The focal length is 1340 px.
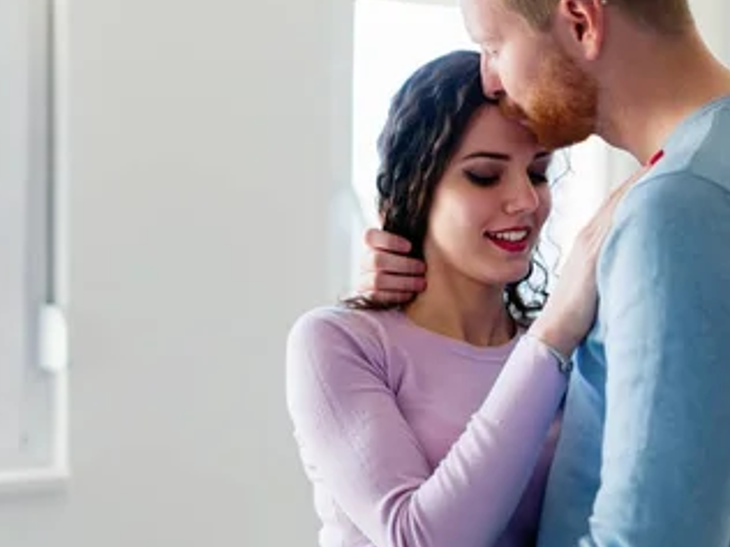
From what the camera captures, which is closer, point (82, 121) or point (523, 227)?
point (523, 227)

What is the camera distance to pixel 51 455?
2.59 metres

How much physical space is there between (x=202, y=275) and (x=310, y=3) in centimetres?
62

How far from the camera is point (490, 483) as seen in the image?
1165 mm

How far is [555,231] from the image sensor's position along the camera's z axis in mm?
3395

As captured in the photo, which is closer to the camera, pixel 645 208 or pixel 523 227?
pixel 645 208

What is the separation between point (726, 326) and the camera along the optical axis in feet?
3.23

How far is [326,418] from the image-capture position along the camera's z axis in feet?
4.22

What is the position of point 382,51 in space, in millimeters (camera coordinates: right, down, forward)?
(38, -505, 3093)

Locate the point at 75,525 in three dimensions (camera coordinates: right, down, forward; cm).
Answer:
(-56, 49, 255)

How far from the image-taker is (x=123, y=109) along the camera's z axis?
2.59 meters

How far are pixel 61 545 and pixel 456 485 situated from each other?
1559 mm

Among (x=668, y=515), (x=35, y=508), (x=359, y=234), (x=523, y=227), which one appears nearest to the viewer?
(x=668, y=515)

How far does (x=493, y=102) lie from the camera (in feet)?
4.60

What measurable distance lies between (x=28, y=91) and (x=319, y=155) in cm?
63

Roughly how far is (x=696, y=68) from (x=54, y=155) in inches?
66.5

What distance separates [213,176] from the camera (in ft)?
8.84

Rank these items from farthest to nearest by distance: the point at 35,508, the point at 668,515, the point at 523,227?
the point at 35,508, the point at 523,227, the point at 668,515

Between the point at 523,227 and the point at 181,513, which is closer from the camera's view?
the point at 523,227

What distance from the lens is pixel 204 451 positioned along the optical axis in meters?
2.69

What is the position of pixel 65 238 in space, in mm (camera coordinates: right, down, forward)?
(-574, -67, 2541)

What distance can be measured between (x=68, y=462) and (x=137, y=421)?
0.16 metres

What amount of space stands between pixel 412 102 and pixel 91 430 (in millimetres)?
1369
